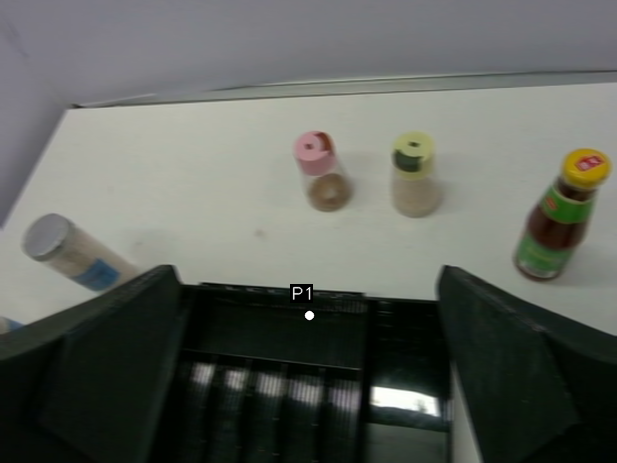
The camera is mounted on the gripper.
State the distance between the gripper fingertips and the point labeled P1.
380 millimetres.
